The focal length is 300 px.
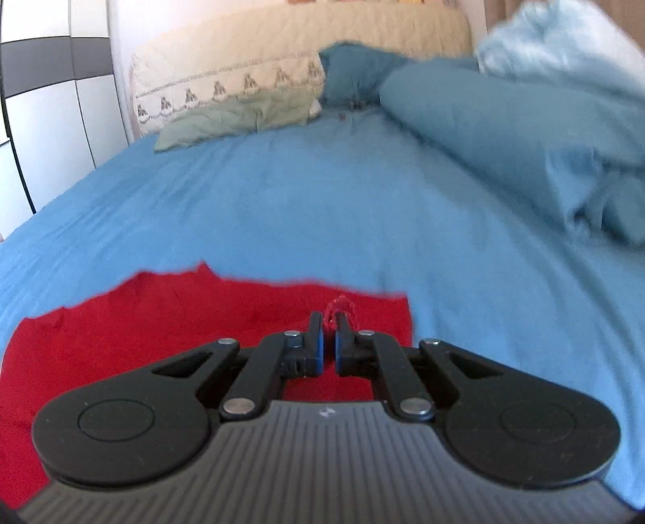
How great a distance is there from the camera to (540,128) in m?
0.293

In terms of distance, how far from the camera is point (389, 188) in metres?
0.448

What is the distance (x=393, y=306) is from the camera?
238mm

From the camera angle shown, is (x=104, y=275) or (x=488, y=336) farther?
(x=104, y=275)

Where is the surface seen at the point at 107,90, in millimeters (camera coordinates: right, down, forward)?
(-1210, -913, 1124)

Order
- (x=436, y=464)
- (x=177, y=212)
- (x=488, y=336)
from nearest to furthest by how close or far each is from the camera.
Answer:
(x=436, y=464)
(x=488, y=336)
(x=177, y=212)

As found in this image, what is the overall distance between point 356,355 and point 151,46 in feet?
5.581

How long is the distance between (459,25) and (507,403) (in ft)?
5.741

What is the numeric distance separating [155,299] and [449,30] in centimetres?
167.6

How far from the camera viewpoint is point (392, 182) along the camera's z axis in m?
0.468

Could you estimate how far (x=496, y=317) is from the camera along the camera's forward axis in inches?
8.32

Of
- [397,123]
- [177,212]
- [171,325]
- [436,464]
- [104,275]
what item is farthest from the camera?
[397,123]

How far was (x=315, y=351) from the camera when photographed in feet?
0.304

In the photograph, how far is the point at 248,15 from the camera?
104.7 centimetres

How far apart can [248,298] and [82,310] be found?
22.0cm

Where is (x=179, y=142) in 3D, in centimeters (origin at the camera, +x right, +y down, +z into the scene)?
(-54.7, -42.4, 96.1)

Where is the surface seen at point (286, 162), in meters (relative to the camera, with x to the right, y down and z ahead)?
(-0.093, -0.213, 0.650)

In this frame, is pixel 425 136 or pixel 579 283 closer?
pixel 579 283

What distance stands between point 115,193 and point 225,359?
826 millimetres

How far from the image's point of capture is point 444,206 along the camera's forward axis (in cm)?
37.1

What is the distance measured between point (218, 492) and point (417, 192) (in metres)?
0.438

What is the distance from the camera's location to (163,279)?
30.4 centimetres

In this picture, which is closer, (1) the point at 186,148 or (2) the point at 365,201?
(2) the point at 365,201
